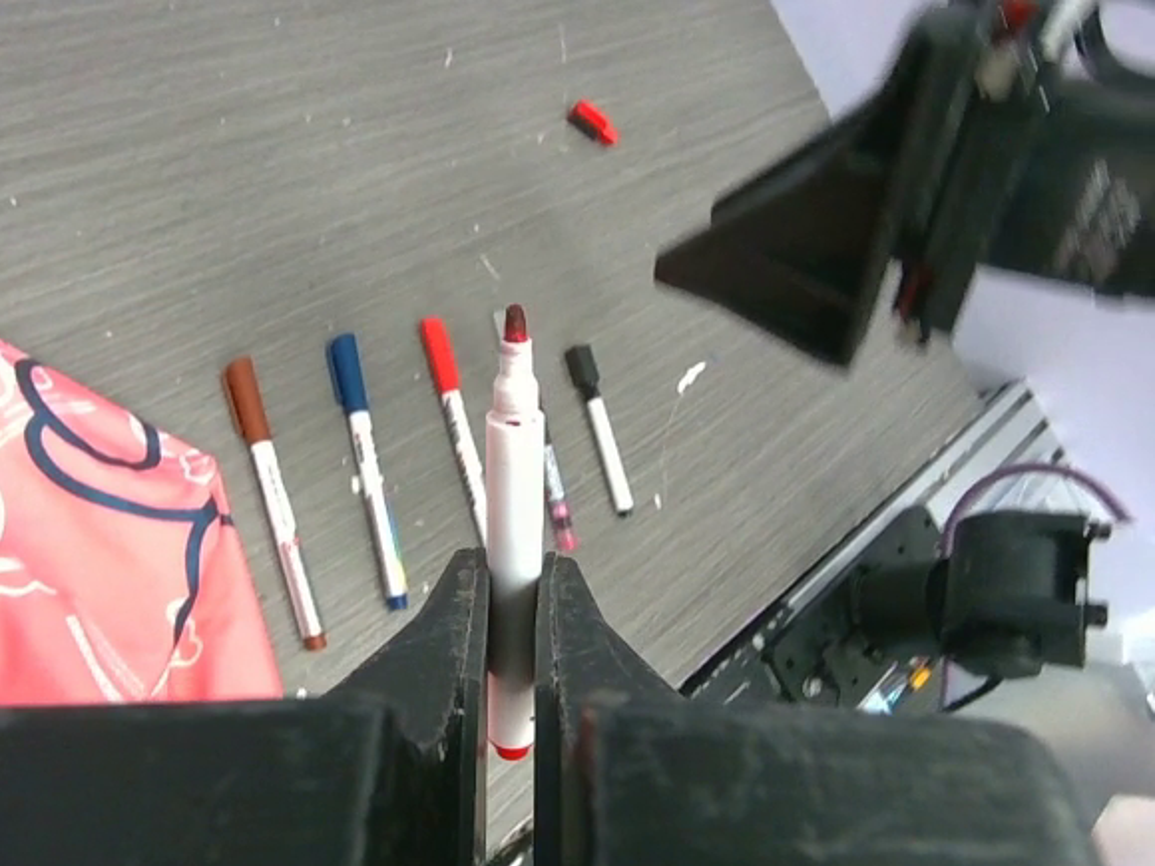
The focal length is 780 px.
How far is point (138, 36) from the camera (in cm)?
38.6
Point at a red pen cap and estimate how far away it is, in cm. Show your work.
Location: (435, 337)
Edges: (430, 316), (449, 391)
Size in the image = √((449 − 430)² + (391 − 316)²) = 77 px
Physical size ≈ 4.2 cm
Depth = focal length × physical size ÷ size in the image = 780 × 4.2 ÷ 77 = 42.5 cm
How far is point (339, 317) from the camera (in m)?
0.405
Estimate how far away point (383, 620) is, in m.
0.382
